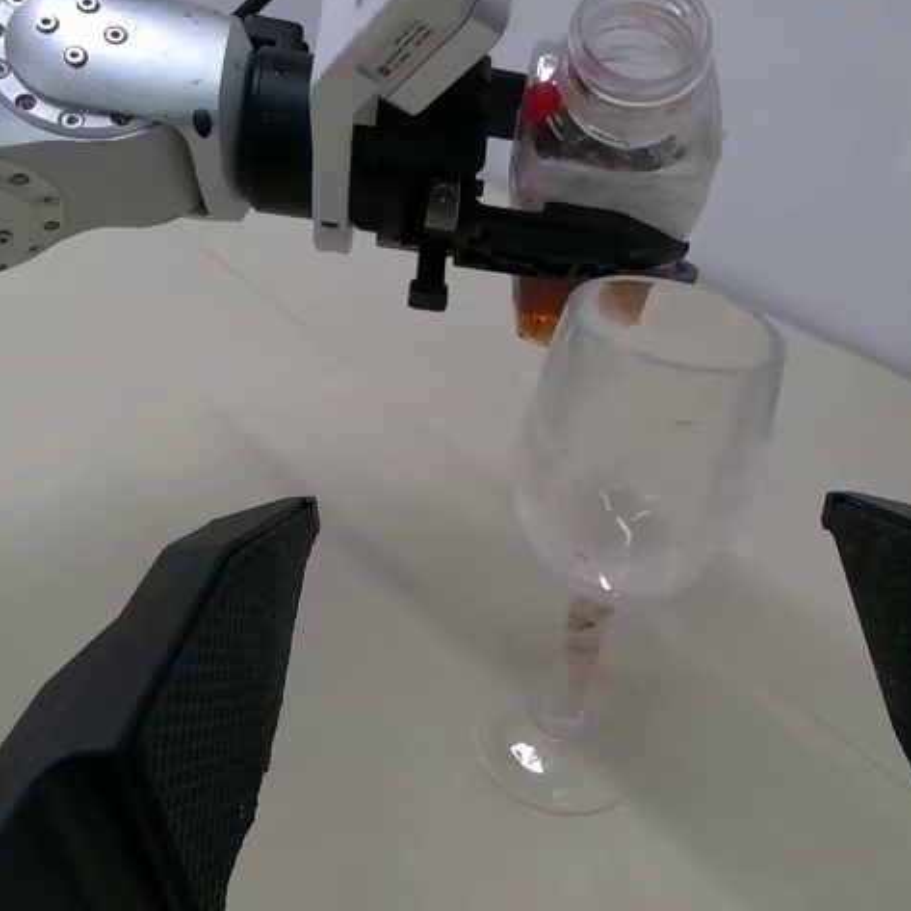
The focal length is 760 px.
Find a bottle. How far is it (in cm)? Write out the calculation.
Position in the image: (619, 112)
Edge pixels: (529, 83), (720, 119)
Span in the image = √((720 − 529)² + (119 − 83)²) = 194 px
True span ≈ 5.4 cm
Depth = focal length × true span ÷ span in the image = 760 × 5.4 ÷ 194 = 21.2 cm
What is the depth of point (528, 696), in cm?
29.2
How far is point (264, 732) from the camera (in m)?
0.08
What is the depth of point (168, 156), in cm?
21.3
